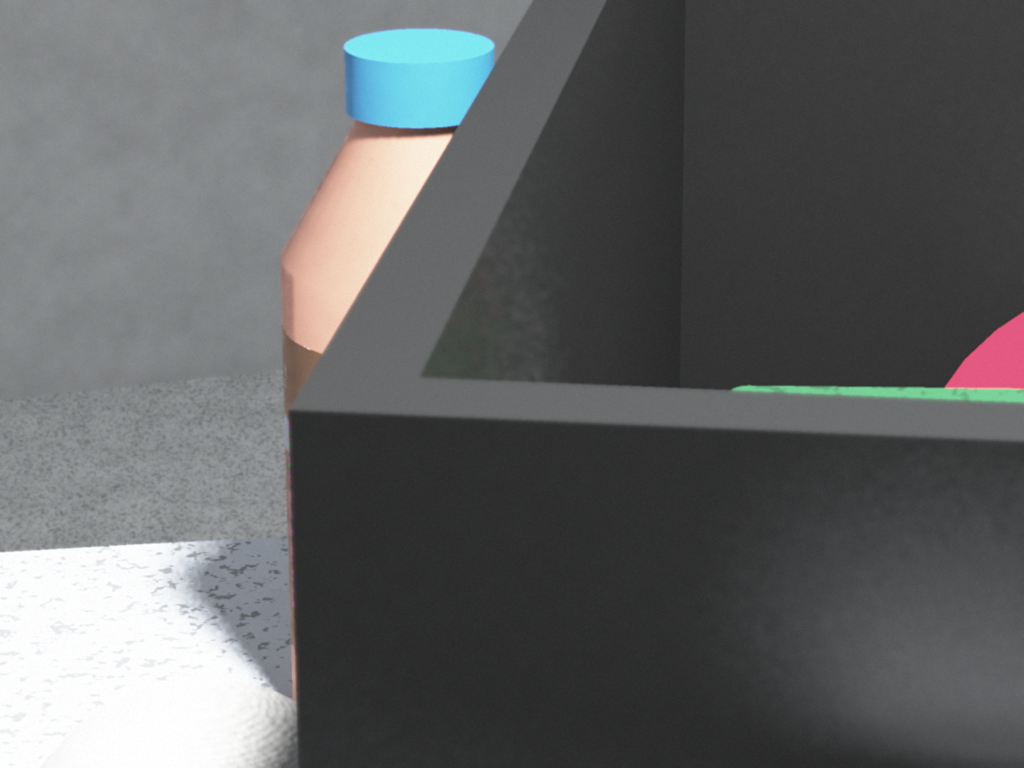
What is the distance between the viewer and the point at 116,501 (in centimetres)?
317.4

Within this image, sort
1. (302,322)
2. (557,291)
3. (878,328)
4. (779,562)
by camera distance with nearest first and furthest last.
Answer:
(779,562) → (557,291) → (302,322) → (878,328)

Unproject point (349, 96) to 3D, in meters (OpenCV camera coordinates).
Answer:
(-0.032, -0.057, 0.638)

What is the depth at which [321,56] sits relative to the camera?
11.333 ft

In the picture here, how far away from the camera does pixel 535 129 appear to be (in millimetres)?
470

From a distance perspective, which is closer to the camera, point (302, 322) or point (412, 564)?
point (412, 564)

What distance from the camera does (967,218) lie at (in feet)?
2.41

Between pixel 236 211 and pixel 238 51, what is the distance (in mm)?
178

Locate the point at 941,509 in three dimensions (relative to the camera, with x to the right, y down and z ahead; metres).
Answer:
(0.047, 0.014, 0.348)

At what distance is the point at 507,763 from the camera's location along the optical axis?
1.198ft

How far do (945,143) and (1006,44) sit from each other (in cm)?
2.7

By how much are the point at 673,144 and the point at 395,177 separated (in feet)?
0.32

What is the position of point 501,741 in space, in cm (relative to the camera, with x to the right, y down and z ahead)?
(-0.1, 4.1, 36.4)

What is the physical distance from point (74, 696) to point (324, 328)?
0.359ft

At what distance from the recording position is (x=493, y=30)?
3507 millimetres

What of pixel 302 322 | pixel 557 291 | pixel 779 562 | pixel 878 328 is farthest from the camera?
pixel 878 328

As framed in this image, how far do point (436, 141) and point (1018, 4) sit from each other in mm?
159

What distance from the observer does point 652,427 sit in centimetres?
34.9

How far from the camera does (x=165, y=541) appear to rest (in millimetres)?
3074

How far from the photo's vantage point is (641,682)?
1.179ft

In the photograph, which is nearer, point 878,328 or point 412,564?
point 412,564

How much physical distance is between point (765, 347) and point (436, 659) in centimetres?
39.8

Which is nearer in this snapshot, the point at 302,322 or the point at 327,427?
the point at 327,427
